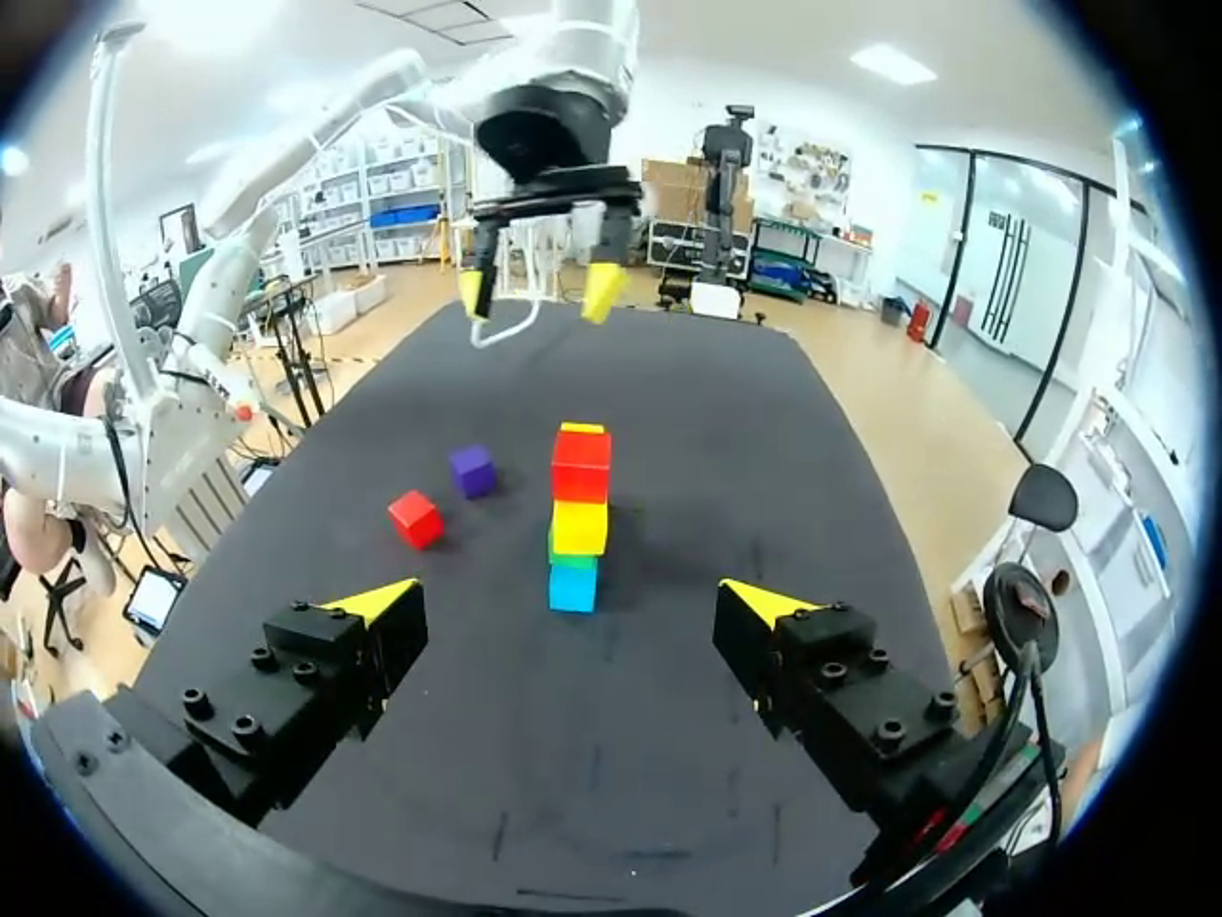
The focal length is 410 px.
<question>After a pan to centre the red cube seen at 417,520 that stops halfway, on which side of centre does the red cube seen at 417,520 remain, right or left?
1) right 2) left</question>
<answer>2) left</answer>
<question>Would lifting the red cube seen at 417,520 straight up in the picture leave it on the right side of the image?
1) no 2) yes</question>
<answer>1) no</answer>
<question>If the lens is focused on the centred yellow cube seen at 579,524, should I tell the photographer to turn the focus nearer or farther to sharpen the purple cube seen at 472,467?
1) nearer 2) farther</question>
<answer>2) farther</answer>
